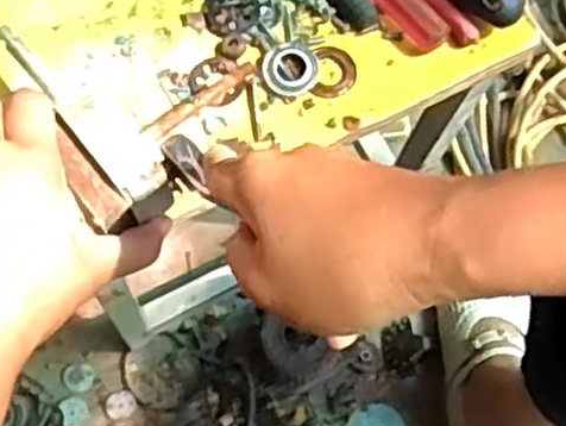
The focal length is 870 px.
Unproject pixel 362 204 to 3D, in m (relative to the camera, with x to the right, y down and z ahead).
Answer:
(0.027, -0.003, 0.300)

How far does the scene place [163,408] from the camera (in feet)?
2.862

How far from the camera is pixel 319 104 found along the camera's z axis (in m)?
0.513

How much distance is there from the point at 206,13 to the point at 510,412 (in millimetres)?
476

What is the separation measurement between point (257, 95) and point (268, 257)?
21.3 centimetres

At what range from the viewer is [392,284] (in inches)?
11.47

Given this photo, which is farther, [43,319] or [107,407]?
[107,407]

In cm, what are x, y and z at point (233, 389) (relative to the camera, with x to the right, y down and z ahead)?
(-4.9, 17.5, 87.4)

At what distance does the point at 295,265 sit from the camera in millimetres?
305

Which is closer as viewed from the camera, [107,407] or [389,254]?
[389,254]

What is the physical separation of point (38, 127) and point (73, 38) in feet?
0.444

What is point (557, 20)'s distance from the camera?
102.9 centimetres

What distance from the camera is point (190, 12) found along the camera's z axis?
522 millimetres

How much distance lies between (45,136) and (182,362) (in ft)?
1.725

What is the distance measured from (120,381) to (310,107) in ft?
1.530

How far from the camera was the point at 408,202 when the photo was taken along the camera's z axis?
293 millimetres

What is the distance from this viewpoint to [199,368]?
88.1 centimetres

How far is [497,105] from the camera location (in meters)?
0.974

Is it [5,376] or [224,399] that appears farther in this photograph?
[224,399]

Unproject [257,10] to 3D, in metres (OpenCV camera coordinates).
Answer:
(-0.016, -0.123, 0.520)

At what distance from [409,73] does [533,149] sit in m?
0.479

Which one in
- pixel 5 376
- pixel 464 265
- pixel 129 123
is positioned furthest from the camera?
pixel 129 123

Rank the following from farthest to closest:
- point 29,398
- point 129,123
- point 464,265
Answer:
point 29,398
point 129,123
point 464,265
